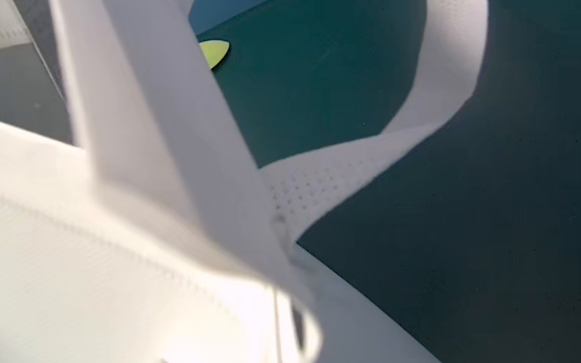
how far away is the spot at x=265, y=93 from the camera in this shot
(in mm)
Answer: Around 519 millimetres.
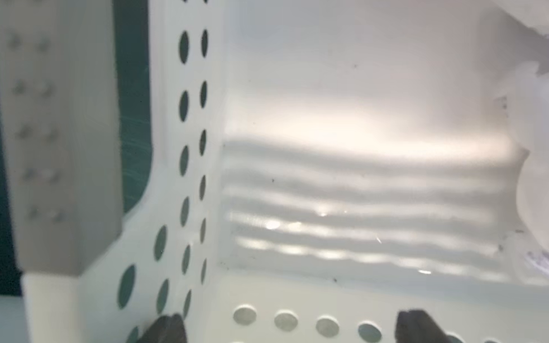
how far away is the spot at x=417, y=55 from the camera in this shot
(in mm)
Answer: Around 126 millimetres.
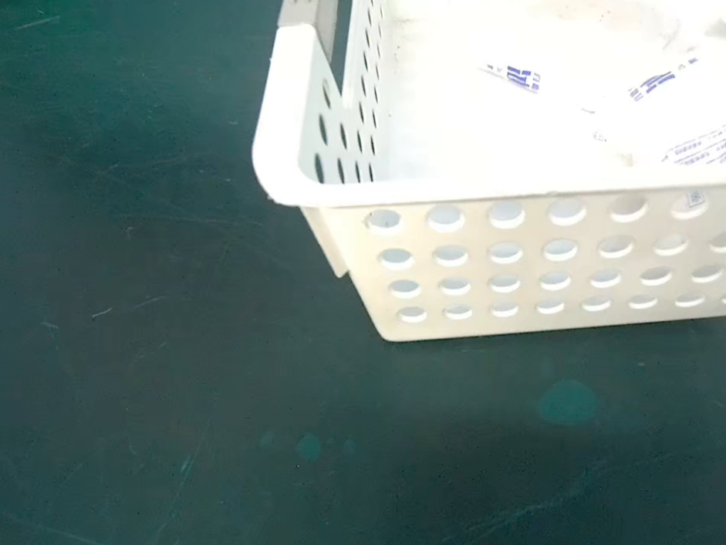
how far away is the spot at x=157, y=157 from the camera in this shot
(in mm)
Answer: Around 278 millimetres.
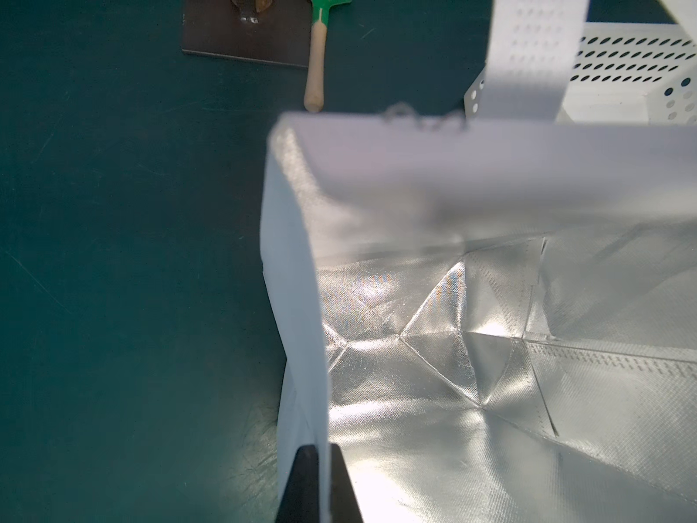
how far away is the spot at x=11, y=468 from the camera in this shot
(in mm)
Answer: Around 236 millimetres.
